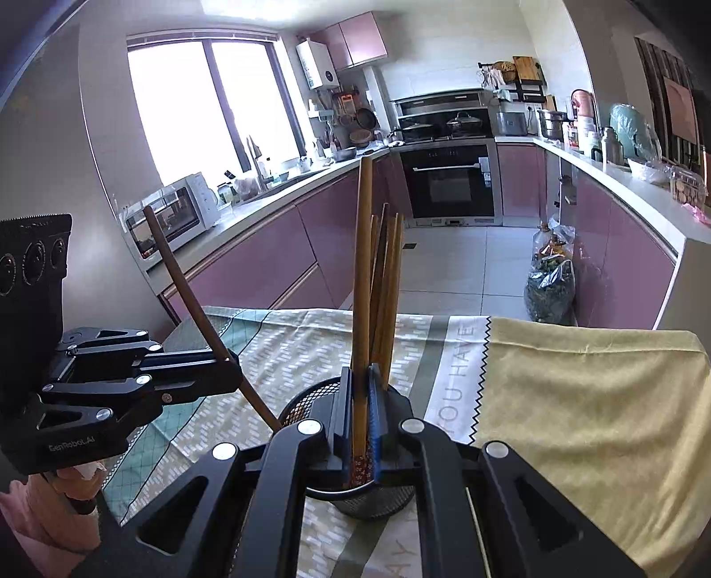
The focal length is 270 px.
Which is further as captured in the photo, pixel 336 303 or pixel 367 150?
pixel 367 150

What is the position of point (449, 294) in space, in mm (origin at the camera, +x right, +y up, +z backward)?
(547, 80, -1563)

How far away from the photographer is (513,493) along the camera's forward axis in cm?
4.7

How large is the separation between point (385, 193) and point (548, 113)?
4.897ft

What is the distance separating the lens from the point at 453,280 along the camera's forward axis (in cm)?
165.1

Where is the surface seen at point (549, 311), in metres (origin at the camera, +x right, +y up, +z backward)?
(0.893, -0.014, -1.045)

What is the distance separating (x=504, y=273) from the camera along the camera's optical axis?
156.3cm

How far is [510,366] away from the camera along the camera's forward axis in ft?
0.822

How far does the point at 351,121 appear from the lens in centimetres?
229.0

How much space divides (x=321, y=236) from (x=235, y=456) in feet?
4.489

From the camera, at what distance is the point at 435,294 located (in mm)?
1593

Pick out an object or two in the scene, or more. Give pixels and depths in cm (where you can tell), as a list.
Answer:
- dark chopstick (183, 286)
- light chopstick (363, 266)
- yellow cloth (577, 400): 18.9 cm
- holder (378, 502): 15.1 cm

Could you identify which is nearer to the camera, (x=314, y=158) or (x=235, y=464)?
(x=235, y=464)

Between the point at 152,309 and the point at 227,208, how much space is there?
2.359 feet

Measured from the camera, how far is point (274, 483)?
55 mm

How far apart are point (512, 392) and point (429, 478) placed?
0.222m

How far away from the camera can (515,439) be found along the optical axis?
19.0 centimetres

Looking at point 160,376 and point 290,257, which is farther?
point 290,257
